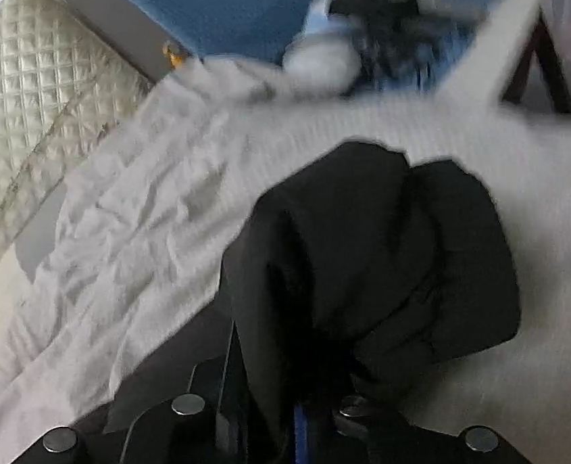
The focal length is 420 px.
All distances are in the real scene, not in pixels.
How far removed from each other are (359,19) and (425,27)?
0.096 meters

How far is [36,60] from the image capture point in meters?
0.804

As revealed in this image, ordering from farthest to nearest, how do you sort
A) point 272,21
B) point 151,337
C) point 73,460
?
point 272,21, point 151,337, point 73,460

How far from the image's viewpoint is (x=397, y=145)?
24.6 centimetres

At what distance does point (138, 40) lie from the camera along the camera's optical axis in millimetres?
936

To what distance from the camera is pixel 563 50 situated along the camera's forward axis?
28.94 inches

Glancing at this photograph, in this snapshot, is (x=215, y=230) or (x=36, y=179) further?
(x=36, y=179)

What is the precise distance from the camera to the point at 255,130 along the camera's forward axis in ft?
1.274

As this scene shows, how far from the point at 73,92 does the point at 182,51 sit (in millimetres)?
306

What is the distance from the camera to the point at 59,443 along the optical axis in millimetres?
61

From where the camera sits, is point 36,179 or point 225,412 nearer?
point 225,412

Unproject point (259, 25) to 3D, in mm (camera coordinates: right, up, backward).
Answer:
(-41, 346, -633)

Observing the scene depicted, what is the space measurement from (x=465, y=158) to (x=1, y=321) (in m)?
0.767

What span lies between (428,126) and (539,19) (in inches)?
17.92

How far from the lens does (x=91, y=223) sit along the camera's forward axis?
0.514 meters

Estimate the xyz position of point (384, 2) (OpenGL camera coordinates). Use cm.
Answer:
(14.0, 31.5, -49.9)

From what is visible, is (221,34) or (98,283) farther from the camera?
(221,34)

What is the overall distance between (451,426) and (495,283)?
0.179ft

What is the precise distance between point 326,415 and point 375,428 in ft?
0.039

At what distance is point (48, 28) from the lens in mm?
799

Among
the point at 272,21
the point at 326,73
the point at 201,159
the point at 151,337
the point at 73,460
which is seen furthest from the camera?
the point at 272,21

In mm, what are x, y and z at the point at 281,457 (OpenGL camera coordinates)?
(0, -53, -88)

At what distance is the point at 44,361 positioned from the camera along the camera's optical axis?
421 millimetres
